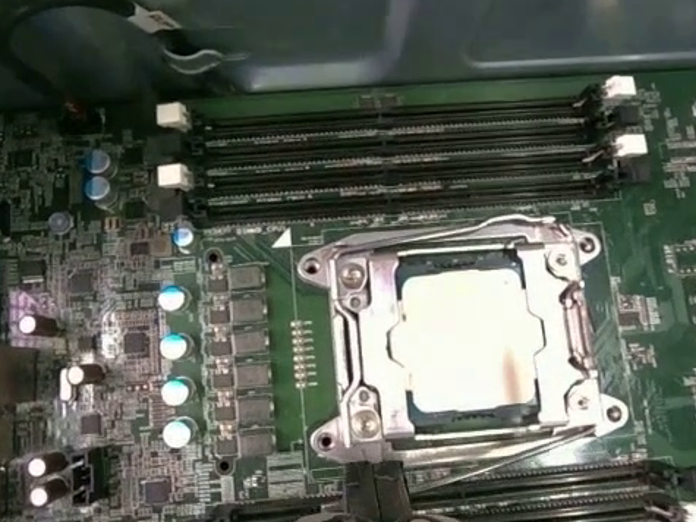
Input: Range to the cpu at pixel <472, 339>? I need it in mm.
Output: Maybe 186 millimeters.
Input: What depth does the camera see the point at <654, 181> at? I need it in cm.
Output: It's 20.8 centimeters away.
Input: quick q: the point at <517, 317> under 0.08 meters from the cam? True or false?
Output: false
